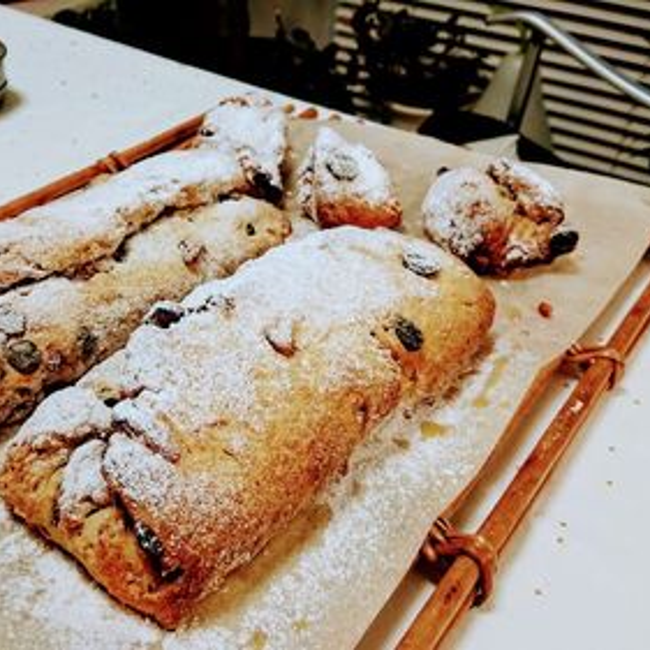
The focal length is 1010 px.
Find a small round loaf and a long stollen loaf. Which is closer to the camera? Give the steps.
Small round loaf: at (498, 216), depth ~ 53.6 cm
Long stollen loaf: at (239, 408), depth ~ 40.3 cm
Comparison: 40.3 < 53.6
Answer: long stollen loaf
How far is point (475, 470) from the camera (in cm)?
42.6
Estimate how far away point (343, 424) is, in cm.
41.9
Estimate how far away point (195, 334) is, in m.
0.432
